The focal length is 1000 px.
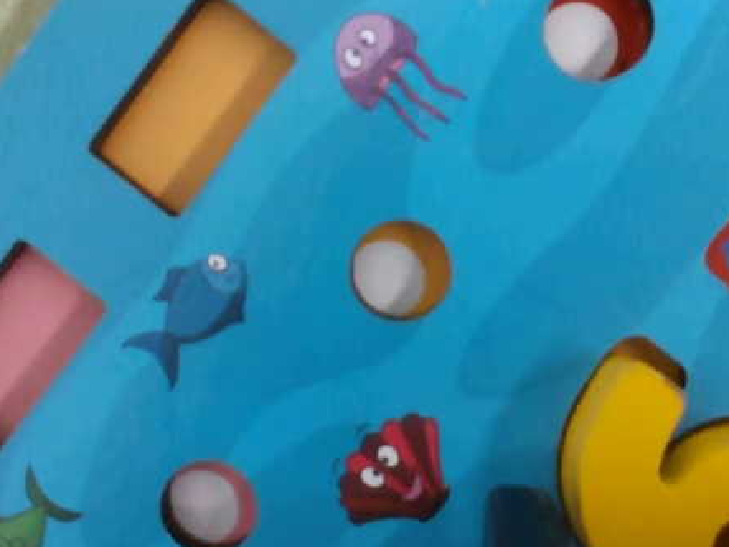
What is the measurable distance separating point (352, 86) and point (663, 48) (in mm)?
36

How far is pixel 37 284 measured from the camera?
126 mm

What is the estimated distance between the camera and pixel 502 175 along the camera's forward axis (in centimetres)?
11.9

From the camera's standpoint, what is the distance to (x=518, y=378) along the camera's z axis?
0.12 m

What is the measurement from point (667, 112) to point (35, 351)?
0.08 m

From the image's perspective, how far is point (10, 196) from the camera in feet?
0.40

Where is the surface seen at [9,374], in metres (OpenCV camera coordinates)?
(-0.045, 0.013, 0.127)

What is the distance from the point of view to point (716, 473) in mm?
113

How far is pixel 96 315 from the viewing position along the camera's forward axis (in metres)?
0.13

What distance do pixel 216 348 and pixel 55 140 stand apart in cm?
3.2

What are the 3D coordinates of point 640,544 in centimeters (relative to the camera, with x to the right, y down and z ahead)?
(3.1, 3.1, 11.4)

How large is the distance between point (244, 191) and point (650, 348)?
2.03 inches

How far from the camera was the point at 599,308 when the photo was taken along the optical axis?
119mm

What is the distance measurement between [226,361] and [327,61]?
0.04m

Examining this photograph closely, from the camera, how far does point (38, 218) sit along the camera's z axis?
0.399ft

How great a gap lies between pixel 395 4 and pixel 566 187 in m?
0.03

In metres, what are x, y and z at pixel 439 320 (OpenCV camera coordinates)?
(0.009, 0.006, 0.120)

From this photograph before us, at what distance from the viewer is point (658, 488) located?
114 mm
